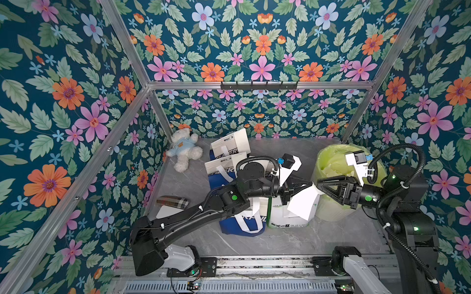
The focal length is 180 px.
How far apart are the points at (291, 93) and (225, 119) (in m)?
0.430
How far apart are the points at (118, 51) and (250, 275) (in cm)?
110.4
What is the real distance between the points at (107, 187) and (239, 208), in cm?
59.2
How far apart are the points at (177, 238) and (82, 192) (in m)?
0.379
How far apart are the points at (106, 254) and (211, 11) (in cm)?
104.9
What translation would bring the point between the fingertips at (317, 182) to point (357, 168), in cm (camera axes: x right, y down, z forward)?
8.7, -4.5, -5.0
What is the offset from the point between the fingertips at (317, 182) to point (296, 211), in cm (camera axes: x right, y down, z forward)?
-5.1, 9.4, 3.6
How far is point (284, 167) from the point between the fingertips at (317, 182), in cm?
11.5
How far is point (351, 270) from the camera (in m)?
0.605
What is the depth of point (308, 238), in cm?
83.2
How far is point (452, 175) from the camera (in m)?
0.613
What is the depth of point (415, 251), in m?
0.374
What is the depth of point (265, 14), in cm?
72.4
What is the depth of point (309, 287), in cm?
71.2
